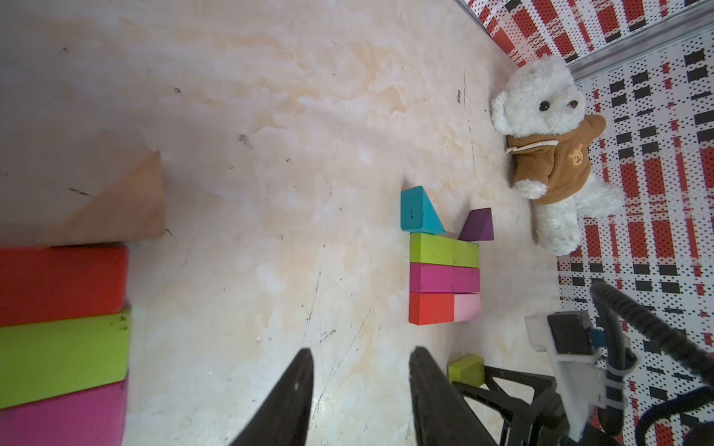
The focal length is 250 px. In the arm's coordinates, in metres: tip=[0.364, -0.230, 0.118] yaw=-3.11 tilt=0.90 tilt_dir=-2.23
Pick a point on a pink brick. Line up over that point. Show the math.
Pink brick: at (430, 277)
Going straight down, the gripper lands at: (267, 320)
Offset right in the picture ≈ 0.163 m
Offset up in the picture ≈ 0.025 m
Picture right, in the arm's axes = (cos(yaw), sin(yaw)) = (cos(-3.11), sin(-3.11)) = (-1.000, -0.032)
Picture up, in the arm's axes = (-sin(yaw), cos(yaw)) = (0.032, -1.000)
Move = offset right * picture right + offset up * picture up = 0.163 * (-1.000, -0.032) + 0.025 * (0.032, -1.000) = (-0.162, -0.030) m
Target = tip + move = (0.364, -0.230) + (-0.162, -0.030) = (0.202, -0.260) m
Distance to move = sqrt((-0.162)^2 + (-0.030)^2) = 0.165 m
Lined up to begin with (within 0.02 m)? 0.165 >= 0.02, so no
